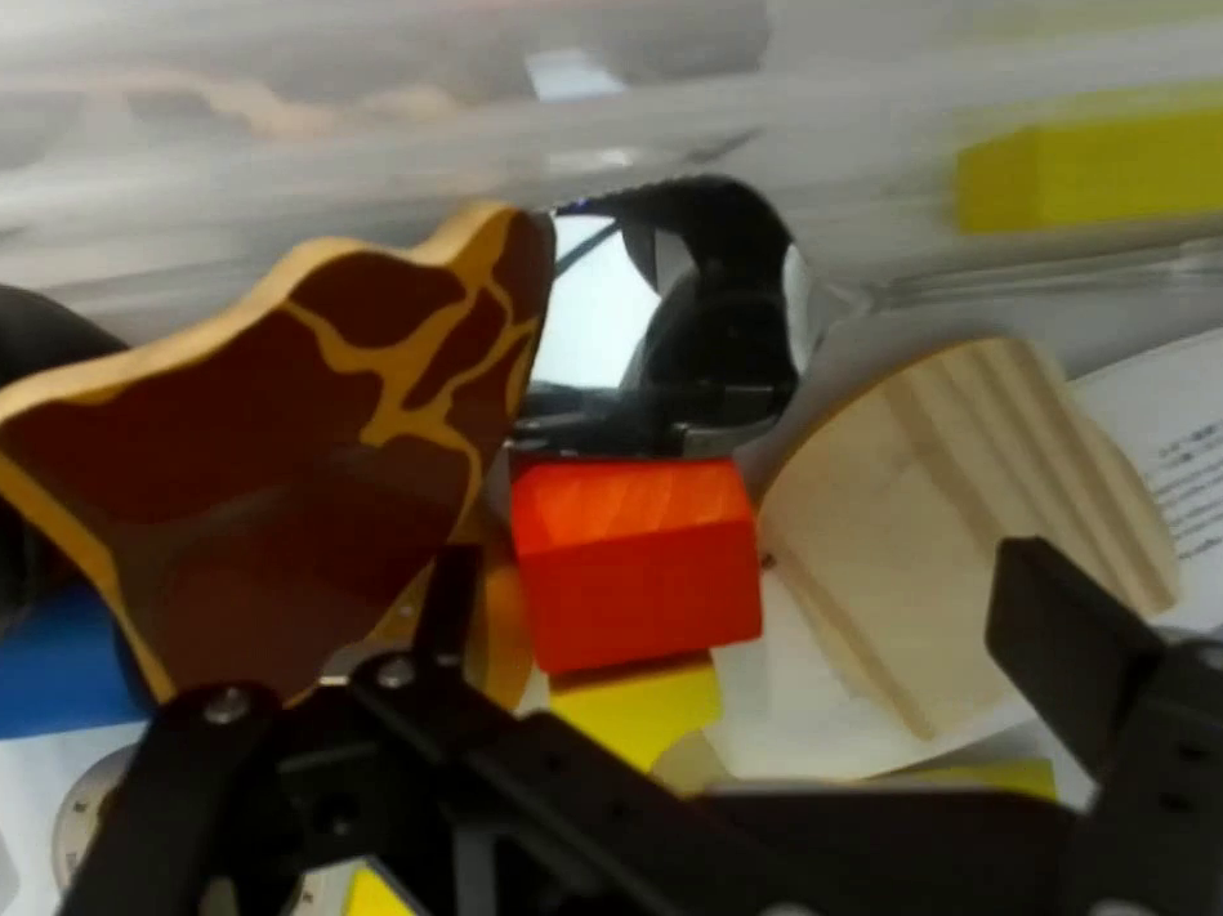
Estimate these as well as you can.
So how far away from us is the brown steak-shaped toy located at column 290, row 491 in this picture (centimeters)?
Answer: 14.1 centimeters
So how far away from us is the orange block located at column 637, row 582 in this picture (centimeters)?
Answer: 16.6 centimeters
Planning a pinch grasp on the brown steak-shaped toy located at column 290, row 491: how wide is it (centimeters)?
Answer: 7.6 centimeters
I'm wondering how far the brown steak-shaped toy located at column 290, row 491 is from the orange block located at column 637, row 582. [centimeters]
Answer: 6.2 centimeters
